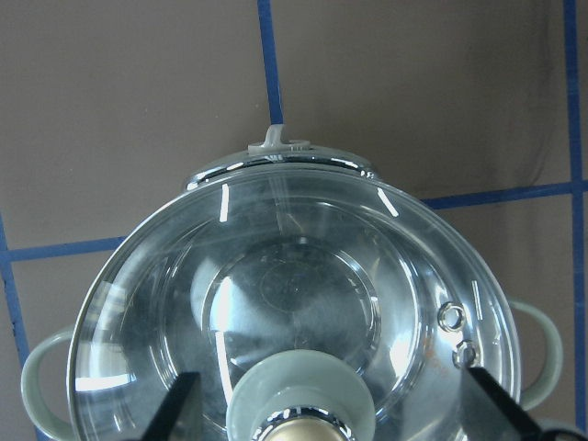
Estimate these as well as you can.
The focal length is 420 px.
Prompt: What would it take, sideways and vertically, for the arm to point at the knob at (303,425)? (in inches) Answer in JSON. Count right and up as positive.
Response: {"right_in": -0.4, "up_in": -0.9}

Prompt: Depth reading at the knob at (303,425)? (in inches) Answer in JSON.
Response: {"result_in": 6.6}

